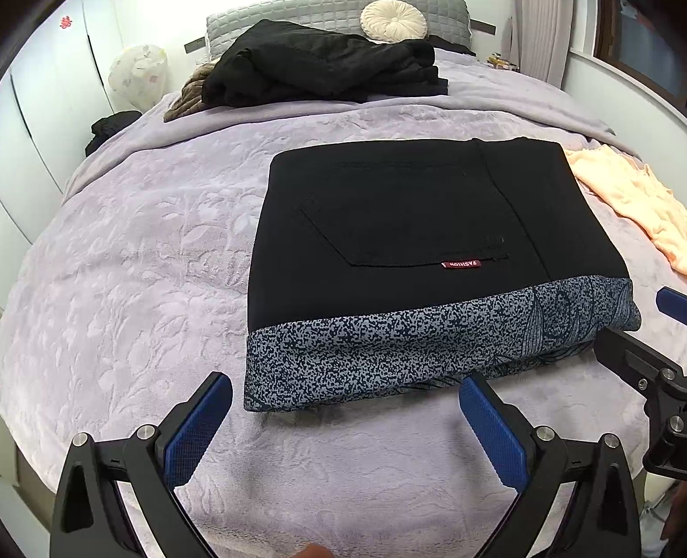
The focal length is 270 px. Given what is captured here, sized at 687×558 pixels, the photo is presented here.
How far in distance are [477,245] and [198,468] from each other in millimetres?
228

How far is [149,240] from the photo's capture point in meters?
0.234

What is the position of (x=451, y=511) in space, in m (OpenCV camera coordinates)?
(0.057, 0.122, 0.096)

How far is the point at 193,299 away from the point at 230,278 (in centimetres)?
3.7

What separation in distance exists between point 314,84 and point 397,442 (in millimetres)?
501

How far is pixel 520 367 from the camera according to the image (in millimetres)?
140

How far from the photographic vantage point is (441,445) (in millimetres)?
121

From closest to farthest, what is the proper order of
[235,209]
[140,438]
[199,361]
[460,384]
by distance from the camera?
[140,438] < [460,384] < [199,361] < [235,209]

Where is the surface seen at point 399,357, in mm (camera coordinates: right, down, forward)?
(29, 40, 133)

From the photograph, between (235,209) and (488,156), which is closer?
(488,156)

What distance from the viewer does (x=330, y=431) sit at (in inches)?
5.44

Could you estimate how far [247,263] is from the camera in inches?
7.97

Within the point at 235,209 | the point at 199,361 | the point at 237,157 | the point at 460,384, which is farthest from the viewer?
the point at 237,157

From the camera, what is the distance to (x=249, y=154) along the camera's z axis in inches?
12.74

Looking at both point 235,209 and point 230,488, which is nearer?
point 230,488

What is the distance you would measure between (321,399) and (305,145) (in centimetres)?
31.6

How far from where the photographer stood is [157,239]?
233mm

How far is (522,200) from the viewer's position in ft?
0.568

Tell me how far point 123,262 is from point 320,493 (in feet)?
0.942

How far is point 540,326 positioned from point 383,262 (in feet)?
0.338

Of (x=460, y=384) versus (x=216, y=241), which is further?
(x=216, y=241)

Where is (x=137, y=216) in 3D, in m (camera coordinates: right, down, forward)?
(-0.255, -0.082, 0.261)

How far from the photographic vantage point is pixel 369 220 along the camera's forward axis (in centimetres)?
16.6
